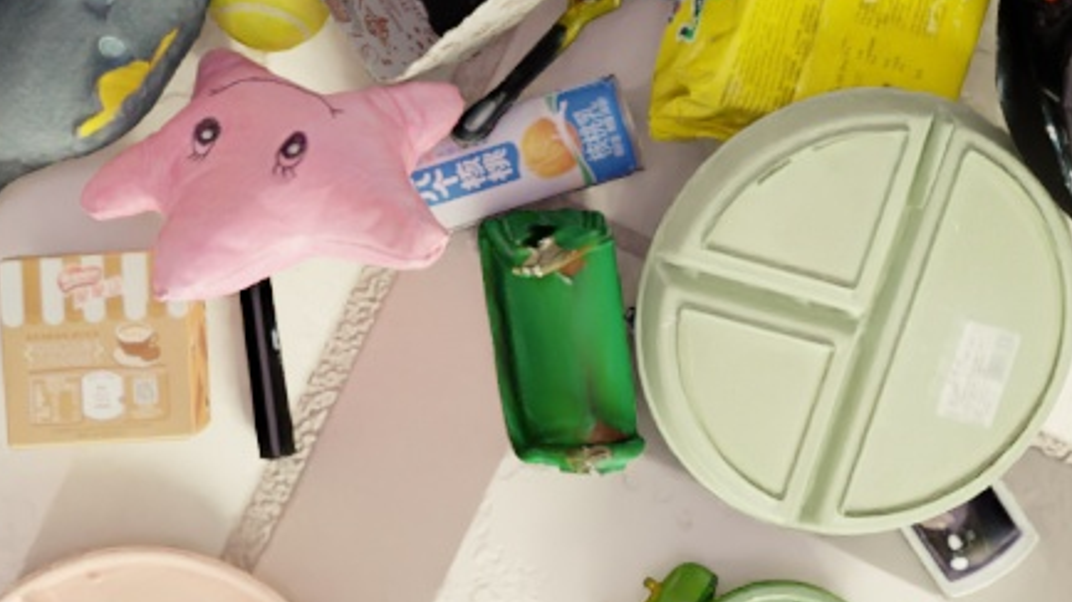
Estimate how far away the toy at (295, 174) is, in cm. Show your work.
Edges: (83, 208), (431, 211)
Physical size ~ 16.8 cm
Size in pixels = sqrt((431 - 83)**2 + (211 - 208)**2) = 348 px
Focal length ~ 2270 px
Depth = focal length * physical size / size in pixels = 2270 * 16.8 / 348 = 109.6 cm
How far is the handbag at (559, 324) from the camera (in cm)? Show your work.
Edges: (544, 209), (581, 473)
Physical size ~ 13.2 cm
Size in pixels = sqrt((581 - 544)**2 + (473 - 209)**2) = 267 px
Depth = focal length * physical size / size in pixels = 2270 * 13.2 / 267 = 112.2 cm
